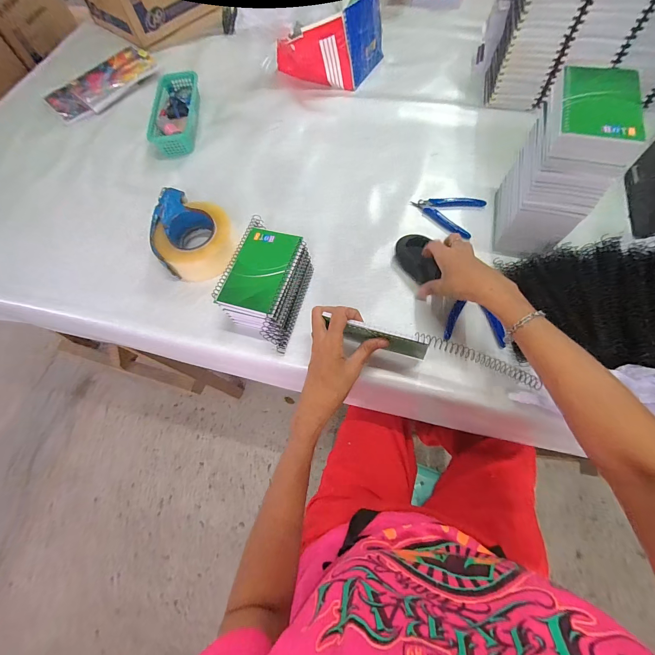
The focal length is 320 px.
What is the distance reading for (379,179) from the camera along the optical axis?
58.0 centimetres

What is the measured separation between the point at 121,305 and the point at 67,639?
1093 millimetres

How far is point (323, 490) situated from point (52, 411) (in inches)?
46.77

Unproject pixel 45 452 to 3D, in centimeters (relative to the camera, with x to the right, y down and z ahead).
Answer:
(-99.7, 44.3, 111.4)

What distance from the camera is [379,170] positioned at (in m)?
0.586

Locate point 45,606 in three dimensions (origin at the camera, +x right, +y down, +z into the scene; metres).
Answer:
(-0.858, 0.849, 0.959)

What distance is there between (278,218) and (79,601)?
1.291 metres

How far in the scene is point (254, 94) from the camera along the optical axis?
0.706 meters

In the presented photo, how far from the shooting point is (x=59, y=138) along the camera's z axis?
0.683m

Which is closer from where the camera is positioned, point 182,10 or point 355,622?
point 355,622

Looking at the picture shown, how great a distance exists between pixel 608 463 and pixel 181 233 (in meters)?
0.632

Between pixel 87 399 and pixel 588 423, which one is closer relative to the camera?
pixel 588 423

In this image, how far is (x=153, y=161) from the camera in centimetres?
65.9

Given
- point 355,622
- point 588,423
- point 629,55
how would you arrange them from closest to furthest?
point 355,622 → point 588,423 → point 629,55

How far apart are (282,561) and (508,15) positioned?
96.9 centimetres

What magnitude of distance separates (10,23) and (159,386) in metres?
1.121

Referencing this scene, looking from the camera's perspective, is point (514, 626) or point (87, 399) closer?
point (514, 626)

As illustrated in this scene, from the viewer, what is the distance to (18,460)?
3.691 ft

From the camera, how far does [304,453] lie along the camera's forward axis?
1.157 feet

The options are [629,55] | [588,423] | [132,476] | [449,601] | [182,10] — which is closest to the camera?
[449,601]

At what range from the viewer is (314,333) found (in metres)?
0.394

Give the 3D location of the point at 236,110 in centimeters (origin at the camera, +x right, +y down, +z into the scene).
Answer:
(-20.0, -47.5, 69.1)

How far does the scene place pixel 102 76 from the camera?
2.435ft
